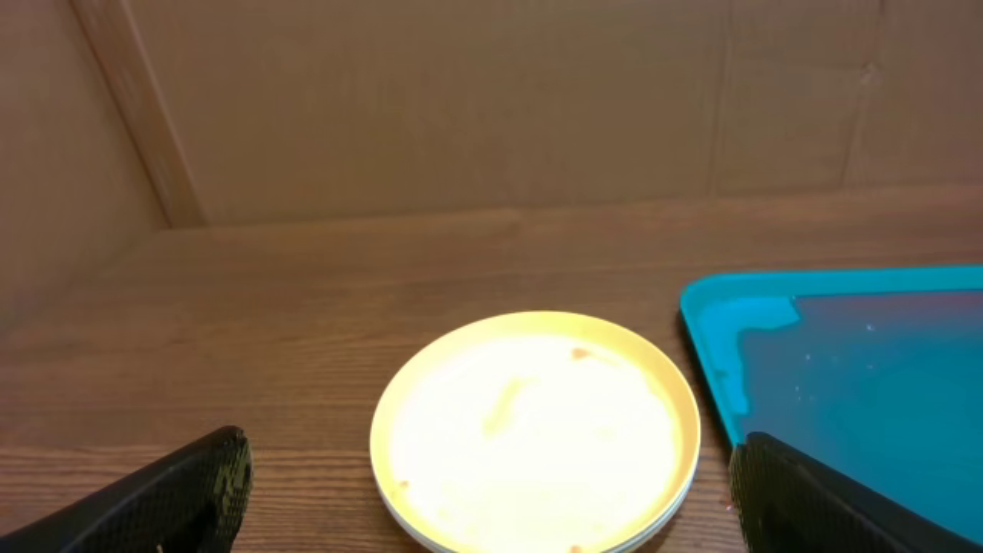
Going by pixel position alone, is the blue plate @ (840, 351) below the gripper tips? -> no
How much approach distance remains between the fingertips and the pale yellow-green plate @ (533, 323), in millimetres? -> 242 mm
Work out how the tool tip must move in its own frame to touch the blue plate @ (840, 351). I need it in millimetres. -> 237 mm to the right / 121 mm down / 211 mm forward
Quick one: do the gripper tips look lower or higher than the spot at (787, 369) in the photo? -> lower
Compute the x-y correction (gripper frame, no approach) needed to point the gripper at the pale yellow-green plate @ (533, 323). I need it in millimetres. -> 29 mm to the right / 118 mm down
